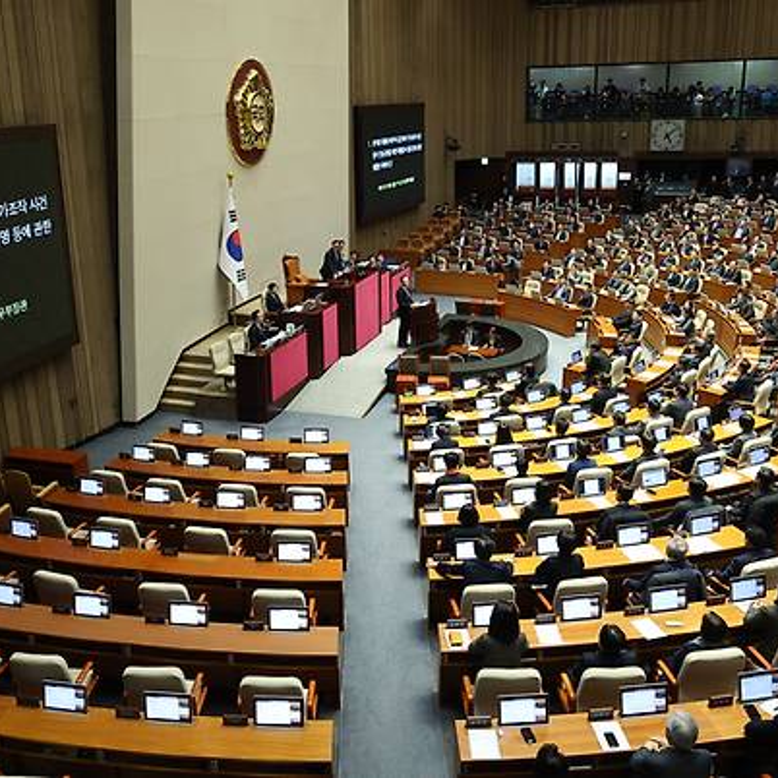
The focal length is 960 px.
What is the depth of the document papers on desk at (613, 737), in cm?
571.1
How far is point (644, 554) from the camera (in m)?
8.30
